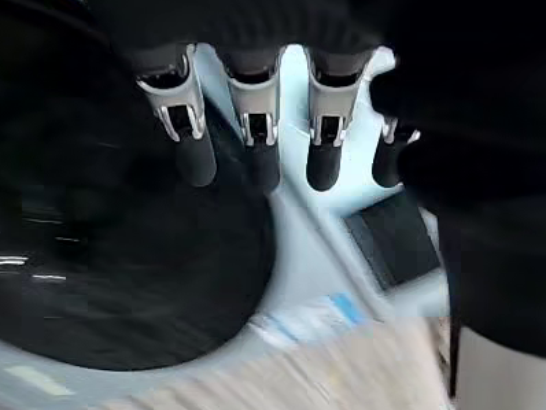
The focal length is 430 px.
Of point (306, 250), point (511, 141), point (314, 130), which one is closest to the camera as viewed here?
point (511, 141)

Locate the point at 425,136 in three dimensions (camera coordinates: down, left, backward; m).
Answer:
(-0.010, -0.023, -0.064)

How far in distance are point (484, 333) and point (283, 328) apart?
50.3 cm

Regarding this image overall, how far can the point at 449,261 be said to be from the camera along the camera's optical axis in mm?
66

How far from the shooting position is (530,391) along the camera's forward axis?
0.190 ft

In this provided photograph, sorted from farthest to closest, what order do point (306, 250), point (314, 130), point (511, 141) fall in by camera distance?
point (306, 250)
point (314, 130)
point (511, 141)

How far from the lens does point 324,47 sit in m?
0.085

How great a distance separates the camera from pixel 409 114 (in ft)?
0.209

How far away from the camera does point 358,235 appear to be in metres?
0.448

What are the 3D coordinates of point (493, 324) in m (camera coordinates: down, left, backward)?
(0.017, -0.033, -0.059)

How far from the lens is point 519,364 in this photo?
0.189 feet

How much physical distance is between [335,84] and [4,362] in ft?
2.221

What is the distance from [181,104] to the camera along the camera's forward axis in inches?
6.16

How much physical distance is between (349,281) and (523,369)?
0.441 metres

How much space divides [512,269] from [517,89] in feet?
0.075

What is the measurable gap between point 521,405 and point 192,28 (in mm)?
87

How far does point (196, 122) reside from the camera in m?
0.167

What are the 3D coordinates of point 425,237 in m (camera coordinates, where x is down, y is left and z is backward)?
(0.035, -0.166, -0.452)

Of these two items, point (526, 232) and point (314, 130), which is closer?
point (526, 232)

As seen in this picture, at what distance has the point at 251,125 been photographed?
18.2 centimetres

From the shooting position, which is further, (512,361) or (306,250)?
(306,250)

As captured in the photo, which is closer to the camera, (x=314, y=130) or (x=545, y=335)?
(x=545, y=335)

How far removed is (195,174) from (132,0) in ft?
0.367
